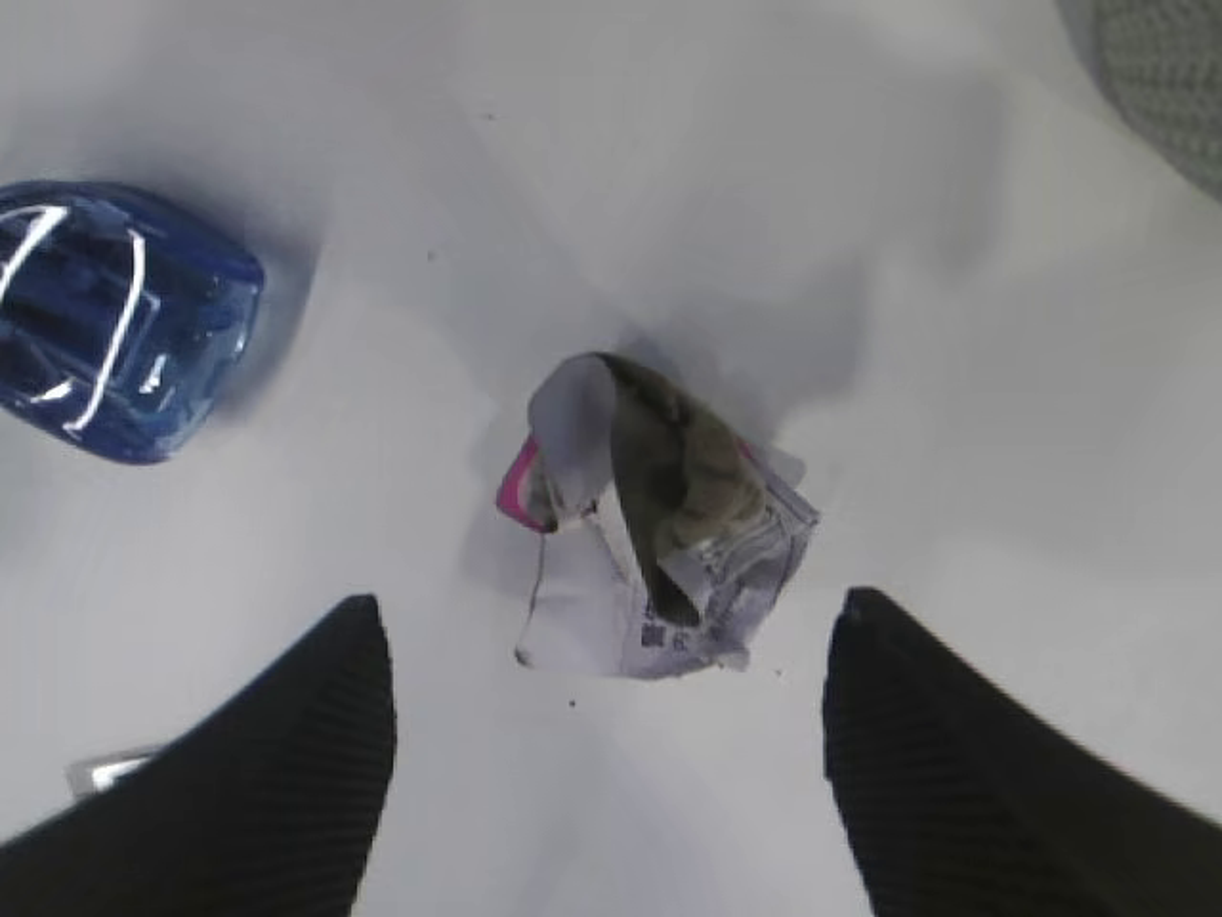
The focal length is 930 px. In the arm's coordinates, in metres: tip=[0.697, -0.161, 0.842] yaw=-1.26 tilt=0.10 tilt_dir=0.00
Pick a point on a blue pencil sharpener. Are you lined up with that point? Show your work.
Blue pencil sharpener: pixel (128, 300)
Where the gripper would land: (594, 505)
Error right in the picture ~ -0.067 m
Error up in the picture ~ 0.035 m
Picture right, in the arm's axes = (cos(yaw), sin(yaw)) = (cos(-1.26), sin(-1.26)) = (0.306, -0.952)
Picture up, in the arm's axes = (-sin(yaw), cos(yaw)) = (0.952, 0.306)
Move = error right * picture right + error up * picture up = -0.067 * (0.306, -0.952) + 0.035 * (0.952, 0.306) = (0.013, 0.074) m
Goal = tip + move = (0.697, -0.161) + (0.013, 0.074) = (0.710, -0.087) m
Distance to move = sqrt(0.013**2 + 0.074**2) = 0.075 m
Lined up (within 0.02 m)? 0.075 >= 0.02, so no
